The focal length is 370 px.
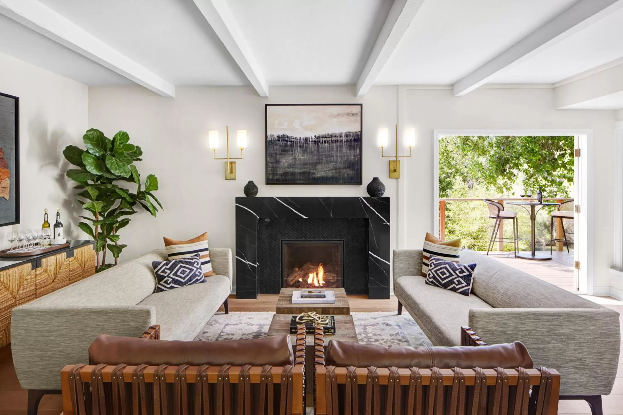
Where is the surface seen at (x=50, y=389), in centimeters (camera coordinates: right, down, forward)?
(-139, 97, 196)

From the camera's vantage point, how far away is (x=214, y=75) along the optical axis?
3789 millimetres

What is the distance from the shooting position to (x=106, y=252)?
14.4ft

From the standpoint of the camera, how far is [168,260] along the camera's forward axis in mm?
3572

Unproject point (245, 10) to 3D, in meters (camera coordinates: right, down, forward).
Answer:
(-0.42, -1.26, 2.35)

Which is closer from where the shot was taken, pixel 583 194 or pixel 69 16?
pixel 69 16

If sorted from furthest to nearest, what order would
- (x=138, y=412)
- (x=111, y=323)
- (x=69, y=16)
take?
1. (x=69, y=16)
2. (x=111, y=323)
3. (x=138, y=412)

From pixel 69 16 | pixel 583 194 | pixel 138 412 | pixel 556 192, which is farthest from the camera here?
pixel 556 192

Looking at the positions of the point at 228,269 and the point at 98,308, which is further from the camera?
the point at 228,269

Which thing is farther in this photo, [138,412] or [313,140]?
[313,140]

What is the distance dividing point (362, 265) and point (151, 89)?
3.02 metres

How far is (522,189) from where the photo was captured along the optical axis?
7801 millimetres

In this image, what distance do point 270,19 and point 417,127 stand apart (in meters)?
2.35

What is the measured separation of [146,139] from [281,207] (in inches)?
69.5

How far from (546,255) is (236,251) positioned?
5.28 m

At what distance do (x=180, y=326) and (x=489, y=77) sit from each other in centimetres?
336

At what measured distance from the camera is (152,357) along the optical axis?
1.29m

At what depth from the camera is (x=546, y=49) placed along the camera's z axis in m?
2.87

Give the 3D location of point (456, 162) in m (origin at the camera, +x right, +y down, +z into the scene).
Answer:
(3.50, -1.09, 8.88)

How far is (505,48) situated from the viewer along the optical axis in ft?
10.1

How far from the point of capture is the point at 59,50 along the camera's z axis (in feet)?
10.1

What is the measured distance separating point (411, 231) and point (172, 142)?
2980 mm

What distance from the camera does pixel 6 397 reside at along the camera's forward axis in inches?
88.1
